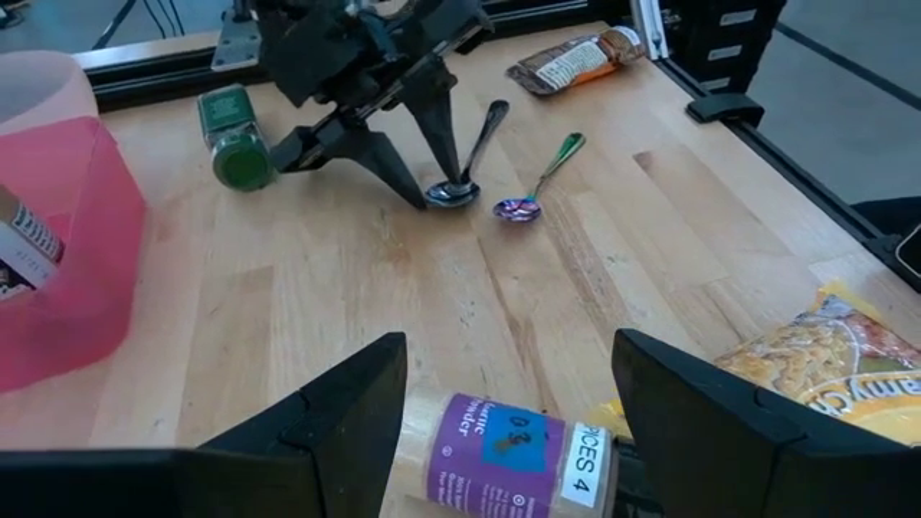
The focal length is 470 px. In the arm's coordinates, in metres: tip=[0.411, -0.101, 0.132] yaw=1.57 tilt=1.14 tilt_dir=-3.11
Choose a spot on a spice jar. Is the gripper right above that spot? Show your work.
Spice jar: pixel (514, 453)
Spot straight below the gripper: (508, 486)
Offset right in the image ≈ 0.003 m
Offset up in the image ≈ 0.010 m
Image right, in the arm's axes = (cos(yaw), sin(yaw)) = (cos(1.57), sin(1.57)) = (0.001, 1.000)
Image up, in the arm's axes = (-sin(yaw), cos(yaw)) = (-1.000, 0.001)
Move = offset right · image right + offset up · image up = 0.003 · (0.001, 1.000) + 0.010 · (-1.000, 0.001) = (-0.010, 0.003) m
New position = tip + move = (0.411, -0.101) + (-0.010, 0.003) = (0.401, -0.098) m
Distance to move = √((-0.010)² + 0.003²) = 0.010 m
Lined up (within 0.02 m)? 0.010 < 0.02, so yes
